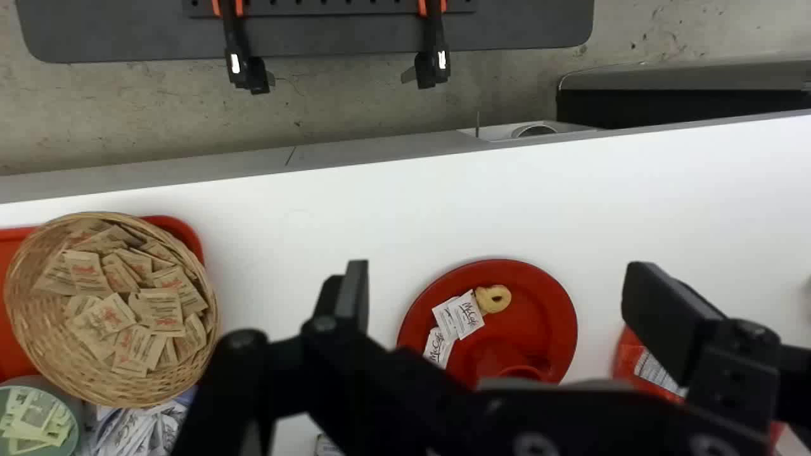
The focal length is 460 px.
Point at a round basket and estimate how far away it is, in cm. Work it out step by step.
Location: (60, 355)
Edges: (69, 392), (153, 225)
Span in pixels = sqrt((153 - 69)**2 + (392 - 225)**2) = 187 px
Physical span ~ 21.7 cm
Distance from the camera = focal length * physical span / span in pixels = 460 * 21.7 / 187 = 53.4 cm
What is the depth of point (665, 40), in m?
1.562
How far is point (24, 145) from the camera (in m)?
1.365
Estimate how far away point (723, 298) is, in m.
0.705
